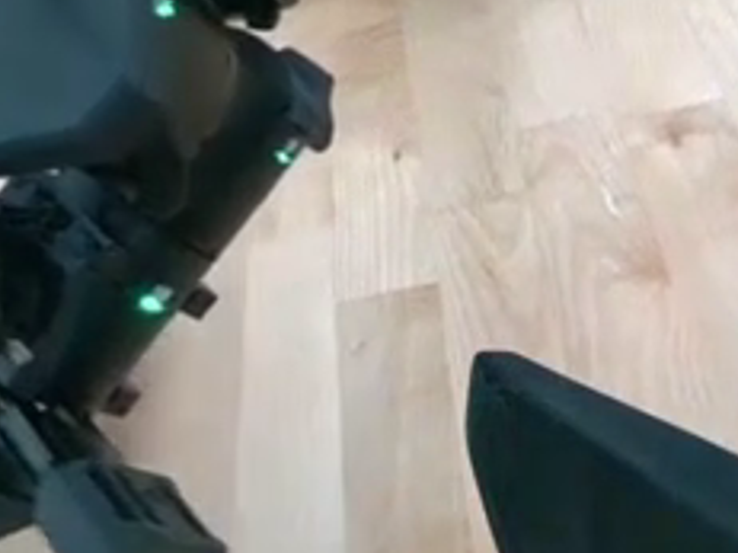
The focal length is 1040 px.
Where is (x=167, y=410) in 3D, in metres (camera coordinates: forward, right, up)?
(0.485, -0.095, -0.064)

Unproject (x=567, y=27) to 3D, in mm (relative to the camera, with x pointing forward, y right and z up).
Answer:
(594, 103, 136)

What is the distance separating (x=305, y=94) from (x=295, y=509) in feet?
0.633

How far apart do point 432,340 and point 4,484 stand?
23.2cm

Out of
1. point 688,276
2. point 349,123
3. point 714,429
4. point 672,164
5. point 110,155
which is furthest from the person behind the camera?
point 349,123

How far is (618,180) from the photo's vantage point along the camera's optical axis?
51.0 centimetres

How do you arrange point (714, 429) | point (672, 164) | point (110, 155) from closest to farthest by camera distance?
point (110, 155)
point (714, 429)
point (672, 164)

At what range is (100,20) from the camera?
0.219 m

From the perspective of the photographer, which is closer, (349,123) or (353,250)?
(353,250)

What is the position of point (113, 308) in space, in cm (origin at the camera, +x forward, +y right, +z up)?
(29.3, -7.4, -0.9)

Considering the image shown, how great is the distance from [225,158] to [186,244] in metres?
0.028

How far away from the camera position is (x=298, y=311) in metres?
0.505

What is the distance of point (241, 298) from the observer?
52.2 centimetres

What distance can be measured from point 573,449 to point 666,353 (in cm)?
36.6

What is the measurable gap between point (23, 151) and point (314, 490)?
0.252 meters

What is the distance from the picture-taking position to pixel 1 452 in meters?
0.288

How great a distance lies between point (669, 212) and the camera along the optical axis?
49.1 cm

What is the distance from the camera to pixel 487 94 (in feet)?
1.887

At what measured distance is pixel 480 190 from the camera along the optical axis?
20.84 inches

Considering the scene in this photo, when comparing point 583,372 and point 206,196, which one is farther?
point 583,372

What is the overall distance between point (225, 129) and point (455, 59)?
33.5cm

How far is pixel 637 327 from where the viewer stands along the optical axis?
0.456 meters

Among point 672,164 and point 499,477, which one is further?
point 672,164
